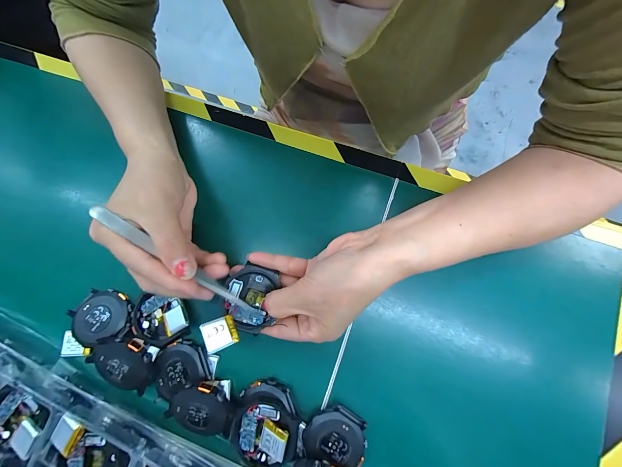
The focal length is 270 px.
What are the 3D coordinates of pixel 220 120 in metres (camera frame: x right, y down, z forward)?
(-0.099, -0.123, 0.300)

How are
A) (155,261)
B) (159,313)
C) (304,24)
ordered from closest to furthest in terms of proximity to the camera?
(155,261) < (304,24) < (159,313)

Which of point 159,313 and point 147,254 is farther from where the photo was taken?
point 159,313

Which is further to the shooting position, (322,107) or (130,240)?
(322,107)

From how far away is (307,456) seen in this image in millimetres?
205

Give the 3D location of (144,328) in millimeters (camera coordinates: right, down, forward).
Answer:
(-151, 86, 250)

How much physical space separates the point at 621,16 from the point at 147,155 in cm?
29.5

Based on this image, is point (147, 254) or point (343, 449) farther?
point (343, 449)

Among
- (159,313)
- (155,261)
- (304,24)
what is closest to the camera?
(155,261)

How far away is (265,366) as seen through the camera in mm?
253

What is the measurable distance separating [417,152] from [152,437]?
17.55 inches

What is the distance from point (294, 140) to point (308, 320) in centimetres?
18.4

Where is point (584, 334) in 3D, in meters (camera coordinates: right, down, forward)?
(0.254, 0.094, 0.256)

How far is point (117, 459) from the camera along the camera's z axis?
20.8 centimetres

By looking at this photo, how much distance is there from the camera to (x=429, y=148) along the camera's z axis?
0.410 m

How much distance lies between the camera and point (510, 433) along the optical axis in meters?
0.281

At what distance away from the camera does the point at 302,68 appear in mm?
264

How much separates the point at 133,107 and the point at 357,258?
0.766 feet

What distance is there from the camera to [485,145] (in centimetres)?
107.0

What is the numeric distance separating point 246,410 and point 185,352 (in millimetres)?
70

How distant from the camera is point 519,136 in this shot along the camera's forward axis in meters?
1.071

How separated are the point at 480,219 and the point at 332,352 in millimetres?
160

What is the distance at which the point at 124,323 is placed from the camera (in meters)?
0.247
